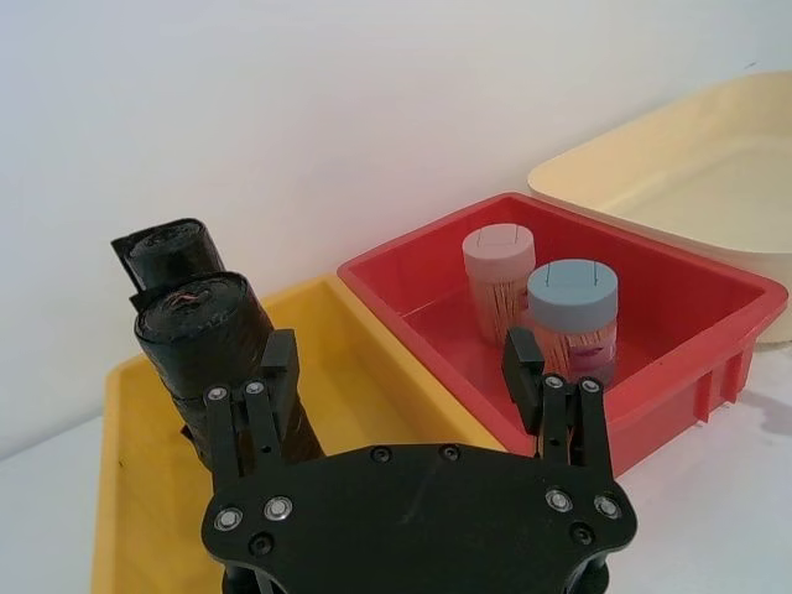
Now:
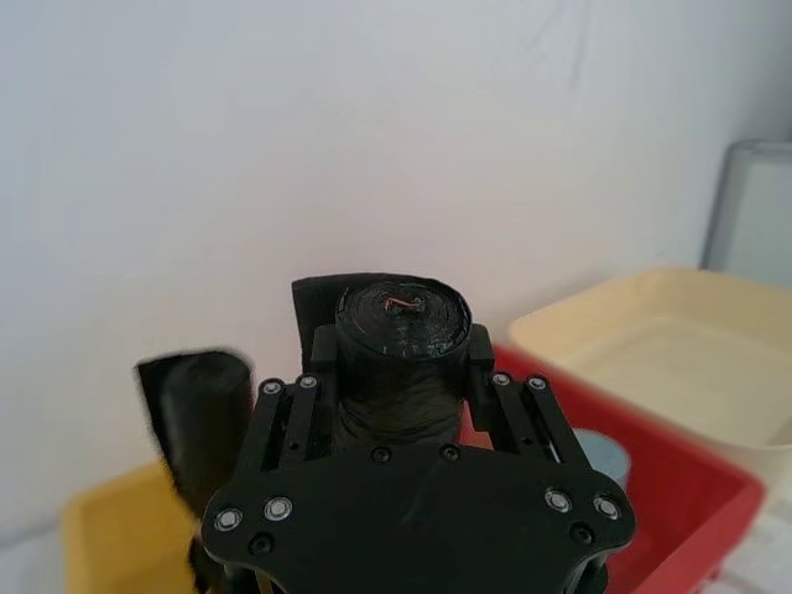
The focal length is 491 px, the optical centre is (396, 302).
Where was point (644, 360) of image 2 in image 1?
[709, 192]
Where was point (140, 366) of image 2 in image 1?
[114, 243]
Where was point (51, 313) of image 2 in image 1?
[70, 217]
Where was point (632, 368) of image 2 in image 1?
[692, 201]
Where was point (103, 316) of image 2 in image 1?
[115, 214]
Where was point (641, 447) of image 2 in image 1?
[657, 273]
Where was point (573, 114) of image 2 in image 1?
out of view
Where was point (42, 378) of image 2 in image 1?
[81, 275]
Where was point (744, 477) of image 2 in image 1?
[764, 285]
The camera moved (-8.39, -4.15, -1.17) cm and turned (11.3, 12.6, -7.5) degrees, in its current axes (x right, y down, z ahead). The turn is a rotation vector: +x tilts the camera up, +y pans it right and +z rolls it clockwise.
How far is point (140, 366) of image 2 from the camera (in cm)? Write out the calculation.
Match in image 1: (114, 243)
Lens distortion: small
Without the rotation = (114, 243) rotated by (-11.3, -12.6, 7.5) degrees = (-42, 289)
Parallax in x = -42 - 140 = -182 px
Pixels from centre = -42 - 396 = -438 px
Depth = (focal length × move right - pixels from centre × move ahead) / parallax = (491 × (-8.39) - (-438) × (-1.17)) / (-182) = (-4119.49 - 512.46) / (-182) = -4631.95 / (-182) = 25.5 cm
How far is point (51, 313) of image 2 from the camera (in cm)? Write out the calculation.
Match in image 1: (70, 217)
Lens distortion: small
Without the rotation = (70, 217) rotated by (-11.3, -12.6, 7.5) degrees = (-92, 251)
Parallax in x = -92 - 51 = -143 px
Pixels from centre = -92 - 396 = -488 px
Depth = (focal length × move right - pixels from centre × move ahead) / parallax = (491 × (-8.39) - (-488) × (-1.17)) / (-143) = (-4119.49 - 570.96) / (-143) = -4690.45 / (-143) = 32.8 cm
